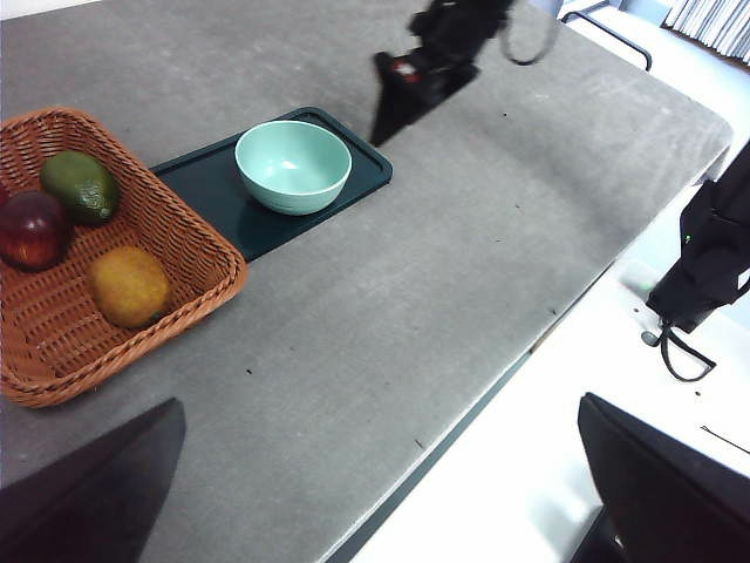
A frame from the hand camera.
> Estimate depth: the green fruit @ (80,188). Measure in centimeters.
47.7 cm
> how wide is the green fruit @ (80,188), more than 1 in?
Yes
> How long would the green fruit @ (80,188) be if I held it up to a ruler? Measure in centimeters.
7.3 cm
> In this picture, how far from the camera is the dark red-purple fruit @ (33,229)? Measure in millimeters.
439 mm
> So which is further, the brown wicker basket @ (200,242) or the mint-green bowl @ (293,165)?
The mint-green bowl
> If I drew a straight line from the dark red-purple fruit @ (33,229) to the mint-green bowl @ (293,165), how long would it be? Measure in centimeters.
27.3 cm
